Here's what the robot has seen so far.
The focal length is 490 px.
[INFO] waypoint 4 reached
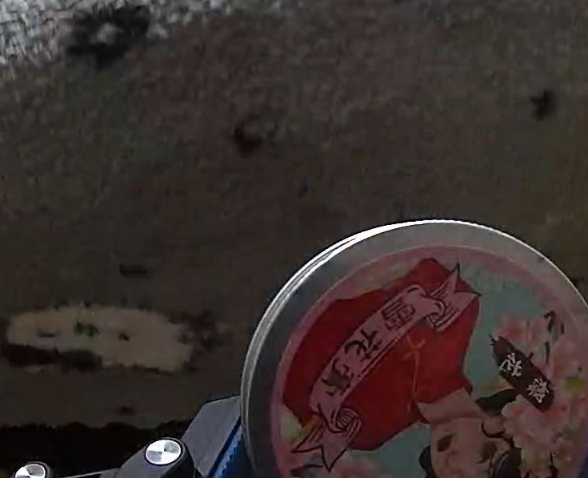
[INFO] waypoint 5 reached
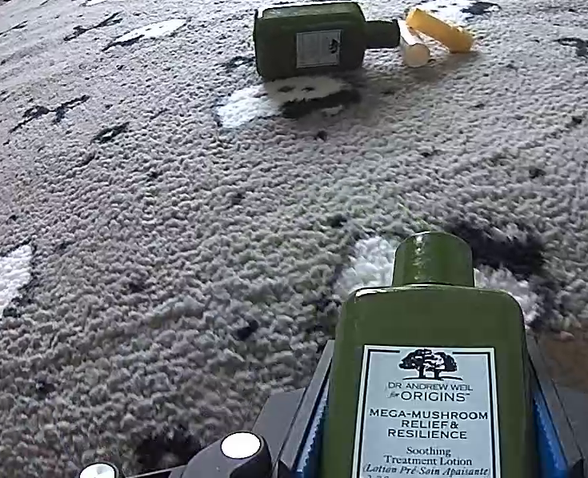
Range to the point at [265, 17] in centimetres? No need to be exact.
~32 cm

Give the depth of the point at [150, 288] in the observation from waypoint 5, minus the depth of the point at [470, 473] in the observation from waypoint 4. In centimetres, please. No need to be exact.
15 cm

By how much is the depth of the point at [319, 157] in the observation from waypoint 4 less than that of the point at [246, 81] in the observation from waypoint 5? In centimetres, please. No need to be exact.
20 cm

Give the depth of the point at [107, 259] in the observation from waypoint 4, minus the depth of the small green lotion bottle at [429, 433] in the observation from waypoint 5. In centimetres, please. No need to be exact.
8 cm

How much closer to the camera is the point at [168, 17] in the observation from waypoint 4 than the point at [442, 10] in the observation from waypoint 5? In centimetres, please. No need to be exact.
28 cm

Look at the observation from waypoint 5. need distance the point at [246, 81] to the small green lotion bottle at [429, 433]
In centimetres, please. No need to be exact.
~32 cm

